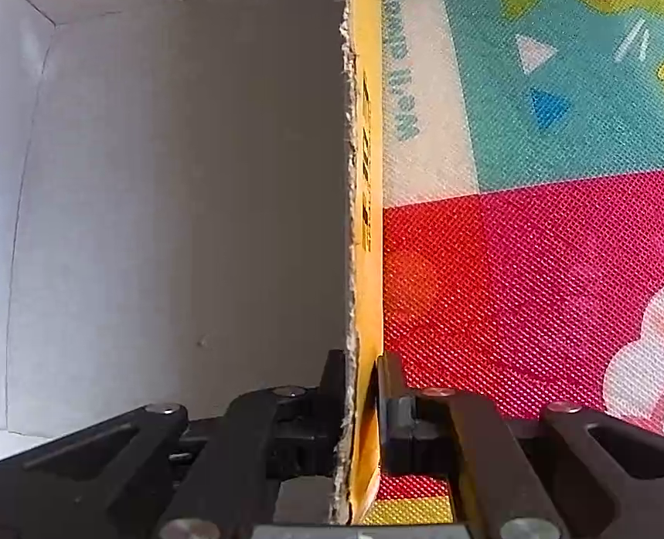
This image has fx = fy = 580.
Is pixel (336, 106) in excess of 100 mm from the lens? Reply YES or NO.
YES
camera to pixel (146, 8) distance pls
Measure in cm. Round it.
19 cm
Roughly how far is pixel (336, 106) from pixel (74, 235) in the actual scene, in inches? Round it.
4 in
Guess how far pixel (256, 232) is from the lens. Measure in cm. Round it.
18 cm
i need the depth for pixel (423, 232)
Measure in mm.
188 mm
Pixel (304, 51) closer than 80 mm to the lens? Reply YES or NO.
NO
